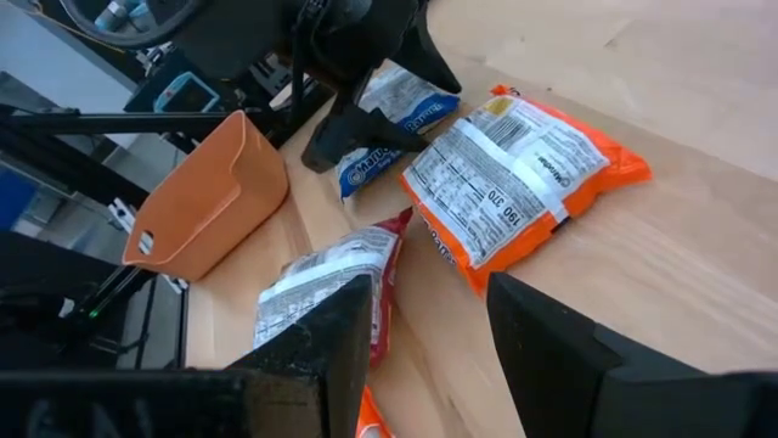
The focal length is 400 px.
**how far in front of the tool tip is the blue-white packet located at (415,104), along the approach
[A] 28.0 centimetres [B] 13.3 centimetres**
A

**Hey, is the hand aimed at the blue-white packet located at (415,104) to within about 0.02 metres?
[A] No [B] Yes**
A

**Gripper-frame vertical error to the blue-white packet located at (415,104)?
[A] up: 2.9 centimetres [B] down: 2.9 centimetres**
A

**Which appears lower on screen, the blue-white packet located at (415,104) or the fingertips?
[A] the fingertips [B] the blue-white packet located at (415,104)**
A

